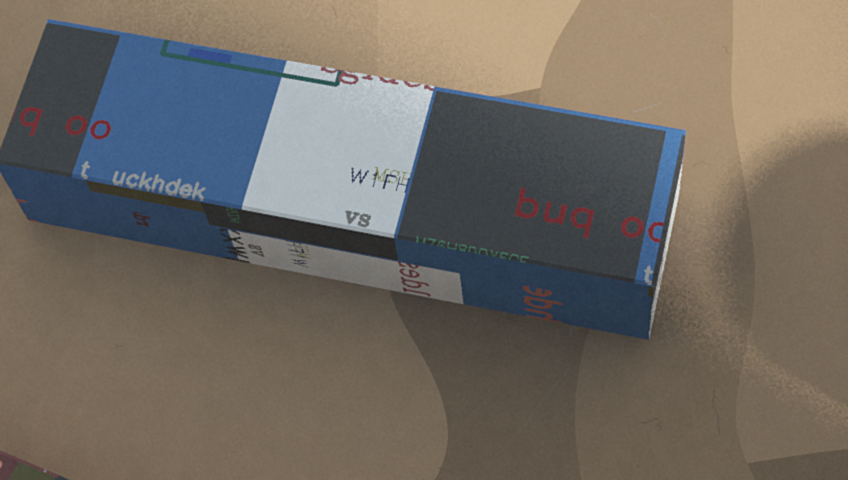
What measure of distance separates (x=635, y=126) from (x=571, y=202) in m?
0.03

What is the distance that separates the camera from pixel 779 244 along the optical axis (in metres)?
0.54

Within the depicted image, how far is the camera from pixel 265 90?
20.87 inches

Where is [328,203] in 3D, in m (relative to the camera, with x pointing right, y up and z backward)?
(-0.025, 0.010, -0.514)

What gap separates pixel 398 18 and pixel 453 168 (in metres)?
0.08

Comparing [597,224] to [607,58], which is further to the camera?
[607,58]

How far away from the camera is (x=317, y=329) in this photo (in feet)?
1.77

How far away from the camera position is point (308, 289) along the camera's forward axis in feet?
1.79

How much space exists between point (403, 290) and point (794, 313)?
10.7cm

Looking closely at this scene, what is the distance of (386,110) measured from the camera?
52.5 cm

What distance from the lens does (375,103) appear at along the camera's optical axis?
20.71 inches

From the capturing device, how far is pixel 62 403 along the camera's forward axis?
1.756ft

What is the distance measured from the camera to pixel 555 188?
1.677ft

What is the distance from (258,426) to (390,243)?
0.06m

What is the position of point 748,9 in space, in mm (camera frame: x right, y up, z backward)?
(95, 68, -573)

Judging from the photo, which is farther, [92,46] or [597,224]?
[92,46]

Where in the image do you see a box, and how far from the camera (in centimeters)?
[347,176], 51.7 centimeters
